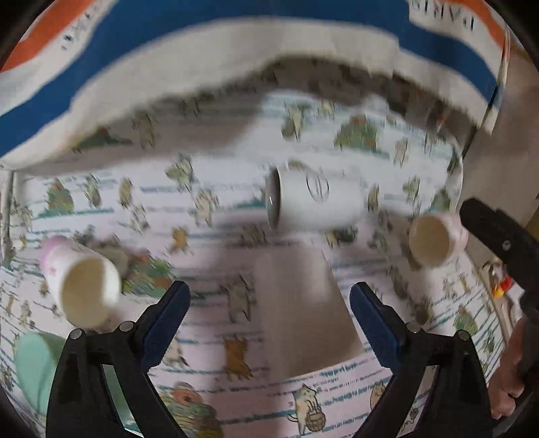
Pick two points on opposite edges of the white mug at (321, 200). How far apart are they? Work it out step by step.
True size: about 13.6 cm
Endpoints: (265, 200), (366, 200)
Size in pixels = 366 - 265 = 101 px
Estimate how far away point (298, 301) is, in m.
0.144
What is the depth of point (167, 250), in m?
0.228
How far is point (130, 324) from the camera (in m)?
0.064
